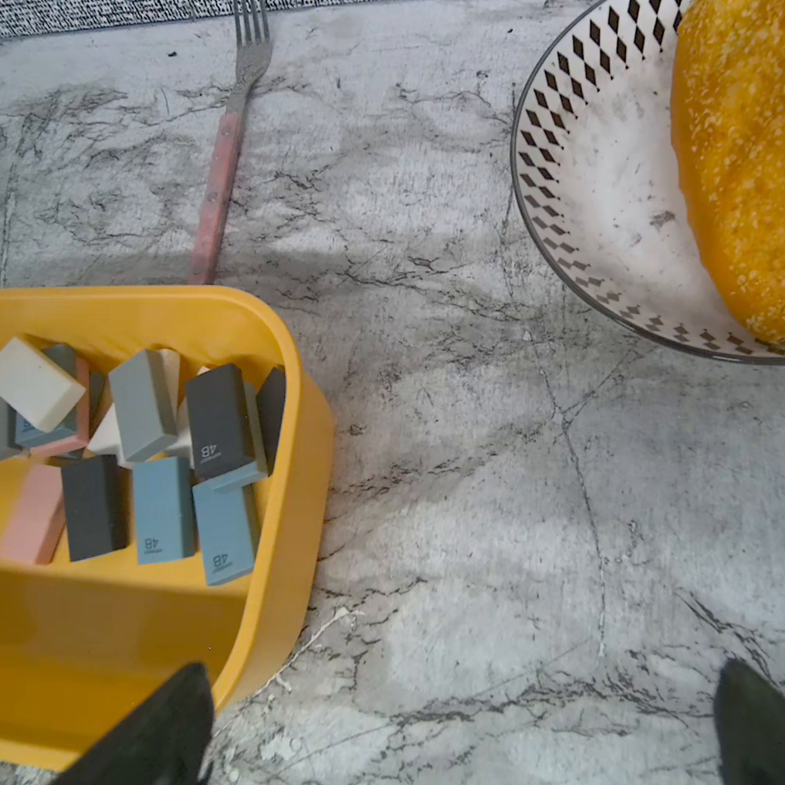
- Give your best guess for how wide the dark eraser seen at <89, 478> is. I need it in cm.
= 2.7
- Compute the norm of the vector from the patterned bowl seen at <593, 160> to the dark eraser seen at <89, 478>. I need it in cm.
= 29.3
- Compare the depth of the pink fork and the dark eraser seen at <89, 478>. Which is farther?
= pink fork
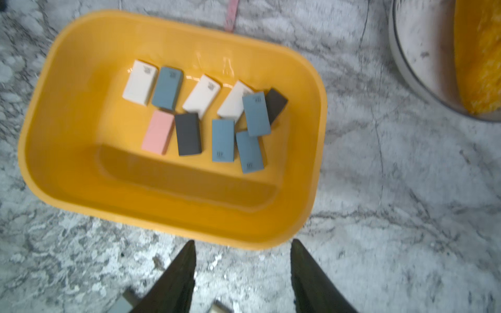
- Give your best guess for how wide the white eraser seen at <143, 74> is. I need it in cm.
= 2.9
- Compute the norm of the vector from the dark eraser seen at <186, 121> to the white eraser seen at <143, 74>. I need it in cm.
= 7.6
